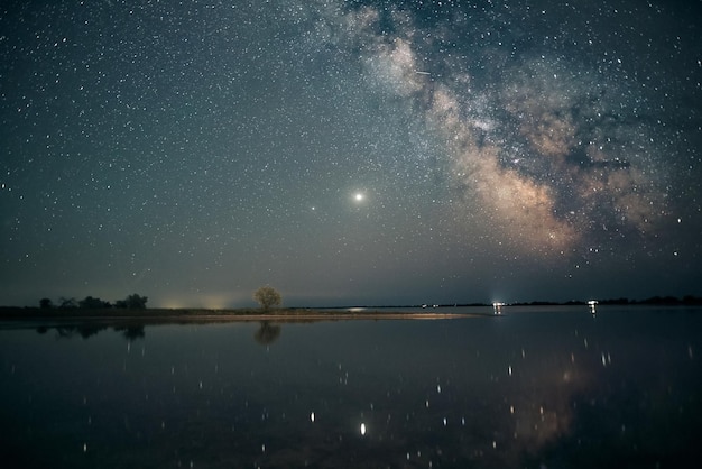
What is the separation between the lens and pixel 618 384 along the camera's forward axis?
18328 mm

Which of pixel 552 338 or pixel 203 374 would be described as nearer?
pixel 203 374

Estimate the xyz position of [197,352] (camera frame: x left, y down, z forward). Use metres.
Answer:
(10.51, 8.12, 28.41)

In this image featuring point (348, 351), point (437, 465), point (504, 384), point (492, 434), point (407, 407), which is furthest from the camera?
point (348, 351)

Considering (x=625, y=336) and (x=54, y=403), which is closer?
(x=54, y=403)

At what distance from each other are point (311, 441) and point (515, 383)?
11214 mm

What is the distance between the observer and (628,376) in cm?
2006

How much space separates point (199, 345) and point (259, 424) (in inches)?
904

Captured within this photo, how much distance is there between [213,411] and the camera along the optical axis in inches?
544

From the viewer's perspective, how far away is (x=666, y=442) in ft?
35.8

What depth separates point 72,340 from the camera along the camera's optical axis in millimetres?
36156

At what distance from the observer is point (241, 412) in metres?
13.7

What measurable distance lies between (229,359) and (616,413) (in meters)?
19.9

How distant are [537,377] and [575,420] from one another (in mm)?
6999

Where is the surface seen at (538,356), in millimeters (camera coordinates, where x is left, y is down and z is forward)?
(-12275, 7951, 27031)

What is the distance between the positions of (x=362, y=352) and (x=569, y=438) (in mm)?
18497

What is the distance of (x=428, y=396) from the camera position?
16.1 metres

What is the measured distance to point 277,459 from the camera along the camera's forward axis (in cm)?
965

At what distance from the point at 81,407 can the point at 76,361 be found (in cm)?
1190

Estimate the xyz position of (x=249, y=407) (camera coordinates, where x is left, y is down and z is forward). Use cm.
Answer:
(351, 599, 1430)

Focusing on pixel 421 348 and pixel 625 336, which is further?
pixel 625 336

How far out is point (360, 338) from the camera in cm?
3953

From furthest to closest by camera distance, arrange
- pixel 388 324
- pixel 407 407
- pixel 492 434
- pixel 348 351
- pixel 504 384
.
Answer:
pixel 388 324 → pixel 348 351 → pixel 504 384 → pixel 407 407 → pixel 492 434
